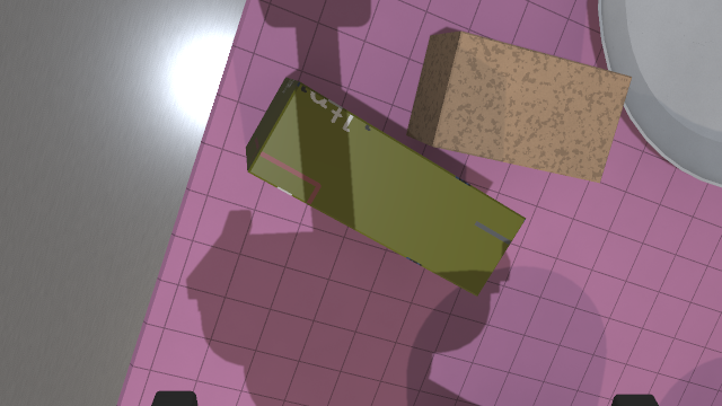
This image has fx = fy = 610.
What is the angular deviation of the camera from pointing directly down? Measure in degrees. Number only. 17
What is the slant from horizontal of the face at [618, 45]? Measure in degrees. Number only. 29
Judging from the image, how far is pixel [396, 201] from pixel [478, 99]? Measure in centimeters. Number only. 6
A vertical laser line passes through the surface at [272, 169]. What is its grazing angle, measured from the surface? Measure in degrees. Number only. 90
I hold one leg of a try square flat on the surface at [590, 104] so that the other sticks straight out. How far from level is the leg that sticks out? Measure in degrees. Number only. 90
